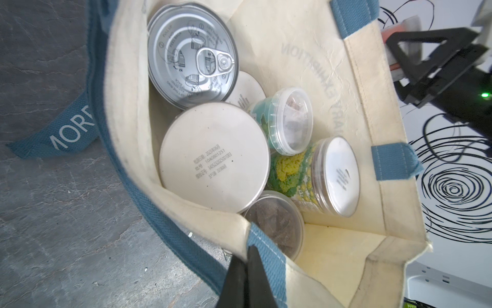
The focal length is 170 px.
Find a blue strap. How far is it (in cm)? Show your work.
Pixel: (395, 158)
Endpoints: (395, 143), (400, 179)
Apparent size = √((400 − 395)² + (179 − 143)²) = 36 px
Physical size ≈ 3.7 cm
Depth = focal length × physical size / apparent size = 170 × 3.7 / 36 = 17.5 cm
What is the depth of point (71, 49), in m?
0.208
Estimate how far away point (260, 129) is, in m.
0.140
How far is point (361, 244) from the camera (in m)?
0.204
